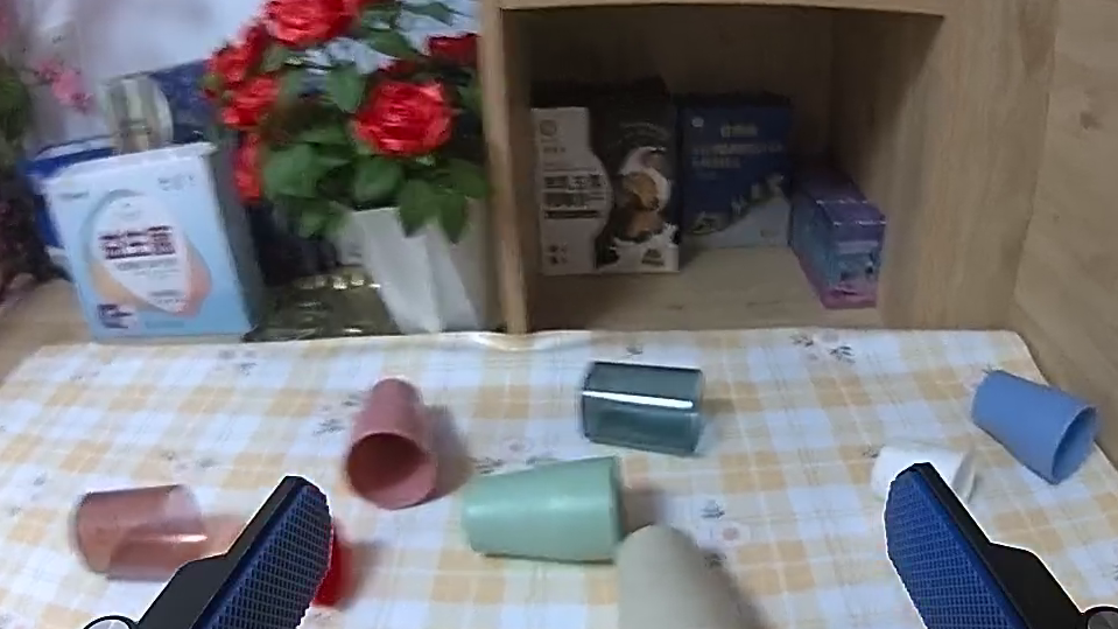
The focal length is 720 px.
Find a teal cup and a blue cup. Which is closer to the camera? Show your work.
Teal cup: pixel (642, 406), depth ~ 56.8 cm
Blue cup: pixel (1034, 424), depth ~ 50.7 cm
Comparison: 50.7 < 56.8
Closer to the camera: blue cup
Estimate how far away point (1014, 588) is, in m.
0.073
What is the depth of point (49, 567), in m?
0.438
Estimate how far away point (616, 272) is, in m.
0.937
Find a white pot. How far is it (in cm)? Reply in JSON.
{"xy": [426, 263], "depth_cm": 70.2}
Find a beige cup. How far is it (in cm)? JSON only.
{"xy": [686, 620], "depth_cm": 35.7}
